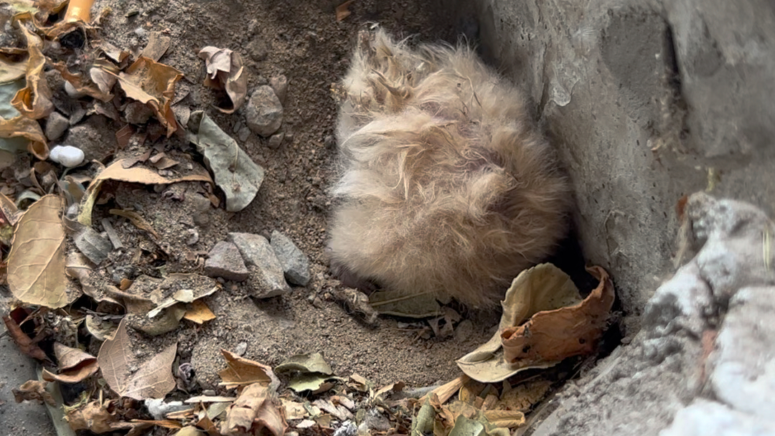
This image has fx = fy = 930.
how far away is the dry leaf at column 516, row 313 from the camera in this shot
Measure in centimetres. -> 32.5
More than 20 centimetres between the camera and the fluffy animal at column 439, row 175? (Y/N) -> Y.
So how far away from us is the rock at column 260, row 264 in this picture? Measure in centimetres. -> 35.4
depth of the point at column 489, row 271
Measure in centimetres. -> 34.3
Would you say the point at column 315, row 102 or the point at column 153, row 322 is farther from the camera? -> point at column 315, row 102
From the viewpoint of this shot, is the point at column 501, row 237 under 13 centimetres away? (Y/N) -> N.
From the dry leaf at column 516, row 313, how far is the rock at column 260, row 264? Measure in centimetres. -> 9.9
